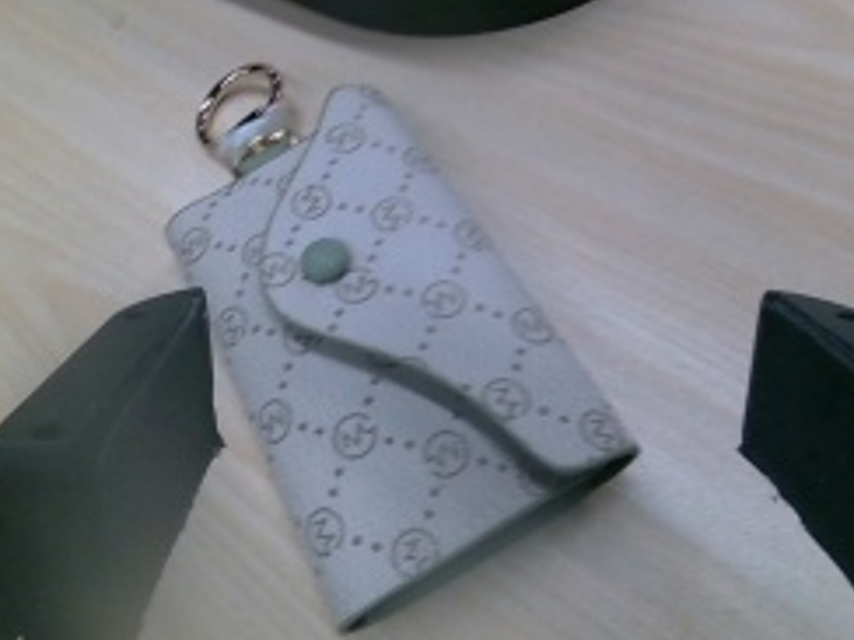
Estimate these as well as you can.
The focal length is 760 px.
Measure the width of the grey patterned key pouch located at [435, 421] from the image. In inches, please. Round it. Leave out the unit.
2
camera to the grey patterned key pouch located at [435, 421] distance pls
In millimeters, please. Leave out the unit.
145
